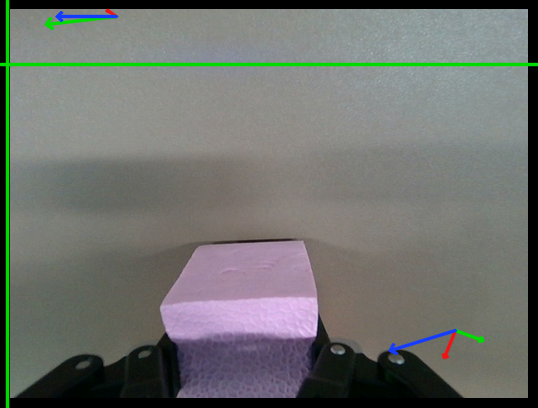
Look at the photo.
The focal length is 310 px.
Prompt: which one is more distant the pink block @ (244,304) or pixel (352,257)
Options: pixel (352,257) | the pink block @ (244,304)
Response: pixel (352,257)

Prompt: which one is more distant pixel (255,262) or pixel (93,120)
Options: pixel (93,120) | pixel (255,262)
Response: pixel (93,120)

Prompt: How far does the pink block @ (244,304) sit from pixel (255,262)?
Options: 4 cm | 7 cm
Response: 4 cm

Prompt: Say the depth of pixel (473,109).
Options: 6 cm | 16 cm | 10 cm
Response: 16 cm

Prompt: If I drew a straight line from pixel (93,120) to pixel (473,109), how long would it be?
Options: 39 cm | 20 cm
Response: 20 cm

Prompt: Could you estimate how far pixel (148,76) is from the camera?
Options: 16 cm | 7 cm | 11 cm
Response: 16 cm

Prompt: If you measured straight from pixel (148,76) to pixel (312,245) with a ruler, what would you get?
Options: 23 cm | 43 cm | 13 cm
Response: 13 cm

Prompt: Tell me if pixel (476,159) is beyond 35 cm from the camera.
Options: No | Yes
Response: No

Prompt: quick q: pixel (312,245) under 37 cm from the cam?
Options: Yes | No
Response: Yes

